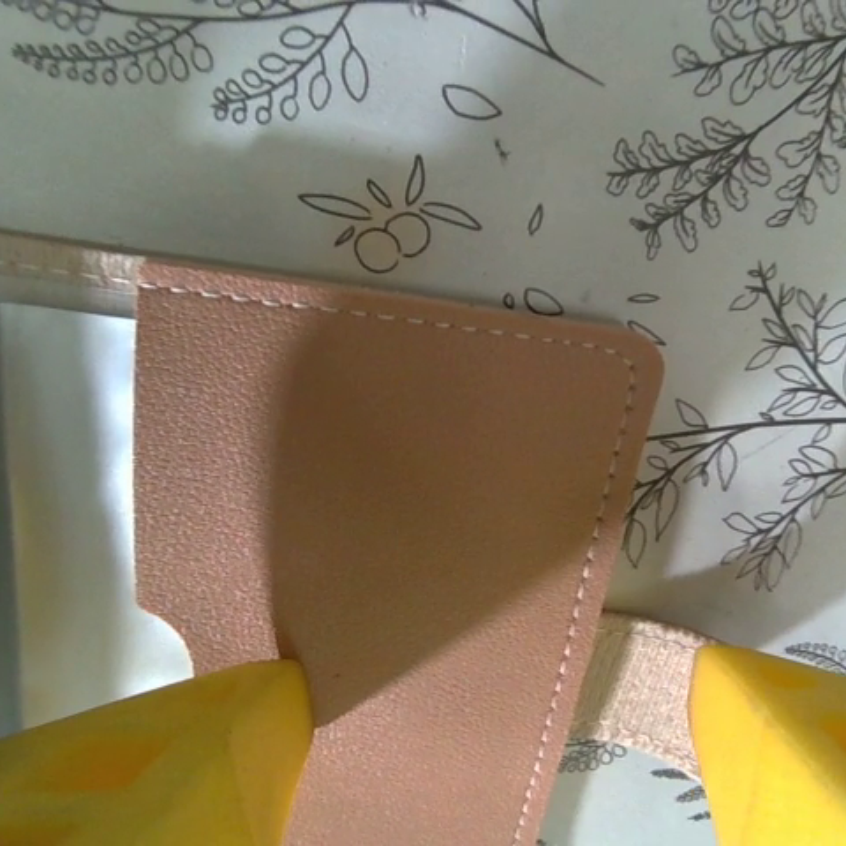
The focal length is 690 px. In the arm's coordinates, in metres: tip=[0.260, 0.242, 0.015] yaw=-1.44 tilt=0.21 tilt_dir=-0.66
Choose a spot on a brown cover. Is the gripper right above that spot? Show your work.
Brown cover: at (383, 480)
Spot straight below the gripper: (496, 682)
Error right in the image ~ -0.014 m
Error up in the image ~ 0.031 m
Image right, in the arm's axes = (cos(yaw), sin(yaw)) = (cos(-1.44), sin(-1.44)) = (0.130, -0.991)
Image up, in the arm's axes = (-sin(yaw), cos(yaw)) = (0.991, 0.130)
Move = error right * image right + error up * image up = -0.014 * (0.130, -0.991) + 0.031 * (0.991, 0.130) = (0.029, 0.018) m
New position = tip + move = (0.260, 0.242) + (0.029, 0.018) = (0.289, 0.260) m
Length of the move = sqrt(0.029**2 + 0.018**2) = 0.034 m
Lined up (within 0.02 m)? 0.034 >= 0.02, so no
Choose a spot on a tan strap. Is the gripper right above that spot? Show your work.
Tan strap: at (637, 679)
Spot straight below the gripper: (496, 682)
Error right in the image ~ 0.022 m
Error up in the image ~ -0.005 m
Image right, in the arm's axes = (cos(yaw), sin(yaw)) = (cos(-1.44), sin(-1.44)) = (0.130, -0.991)
Image up, in the arm's axes = (-sin(yaw), cos(yaw)) = (0.991, 0.130)
Move = error right * image right + error up * image up = 0.022 * (0.130, -0.991) + (-0.005) * (0.991, 0.130) = (-0.002, -0.022) m
New position = tip + move = (0.260, 0.242) + (-0.002, -0.022) = (0.258, 0.220) m
Length of the move = sqrt((-0.002)**2 + (-0.022)**2) = 0.022 m
Lined up (within 0.02 m)? 0.022 >= 0.02, so no
